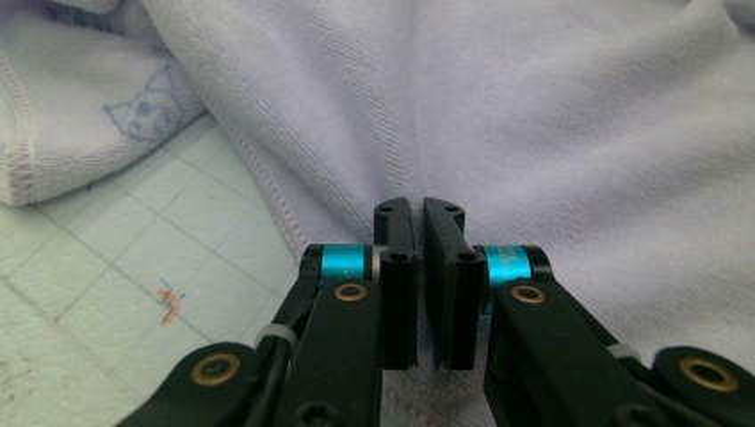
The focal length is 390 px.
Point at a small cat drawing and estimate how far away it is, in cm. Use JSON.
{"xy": [148, 118], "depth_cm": 13.6}
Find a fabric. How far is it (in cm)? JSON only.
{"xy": [554, 112], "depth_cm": 12.4}
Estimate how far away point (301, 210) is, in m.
0.103
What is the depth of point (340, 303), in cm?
6.6
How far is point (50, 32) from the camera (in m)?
0.152
